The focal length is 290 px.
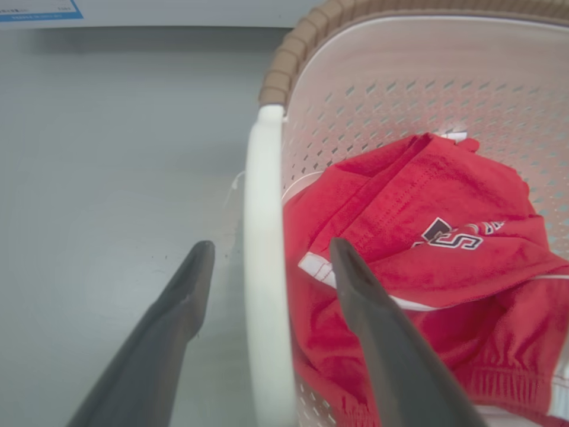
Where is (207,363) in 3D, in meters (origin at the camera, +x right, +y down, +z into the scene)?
(-0.058, 0.114, 0.212)

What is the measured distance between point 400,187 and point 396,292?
6.8 cm

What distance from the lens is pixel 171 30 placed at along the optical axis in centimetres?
25.8

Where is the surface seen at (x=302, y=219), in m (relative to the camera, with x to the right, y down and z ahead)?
(0.013, 0.005, 0.210)

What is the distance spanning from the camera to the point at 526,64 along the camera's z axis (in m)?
0.159

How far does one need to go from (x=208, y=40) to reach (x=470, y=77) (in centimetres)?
21.1

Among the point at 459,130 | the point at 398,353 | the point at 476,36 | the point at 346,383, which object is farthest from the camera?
the point at 459,130

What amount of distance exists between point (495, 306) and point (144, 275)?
0.233m

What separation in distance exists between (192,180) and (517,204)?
0.231 metres

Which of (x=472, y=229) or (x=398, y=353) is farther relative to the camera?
(x=472, y=229)

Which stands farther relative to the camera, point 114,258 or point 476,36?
point 114,258

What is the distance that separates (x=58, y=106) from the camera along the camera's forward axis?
230mm

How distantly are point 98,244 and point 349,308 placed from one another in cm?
20.9

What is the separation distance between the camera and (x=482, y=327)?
0.159 m

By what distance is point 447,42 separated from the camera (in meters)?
0.141

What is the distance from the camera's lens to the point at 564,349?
0.429 feet

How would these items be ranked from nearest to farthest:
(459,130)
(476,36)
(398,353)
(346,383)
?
(398,353)
(476,36)
(346,383)
(459,130)

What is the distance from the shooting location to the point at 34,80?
0.759 feet

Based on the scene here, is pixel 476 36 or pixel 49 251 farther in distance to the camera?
pixel 49 251

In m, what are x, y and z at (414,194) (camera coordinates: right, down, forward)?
(0.084, -0.012, 0.191)

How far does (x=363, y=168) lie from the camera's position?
8.78 inches

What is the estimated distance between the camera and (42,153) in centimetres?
22.2

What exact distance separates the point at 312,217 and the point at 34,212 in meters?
0.211
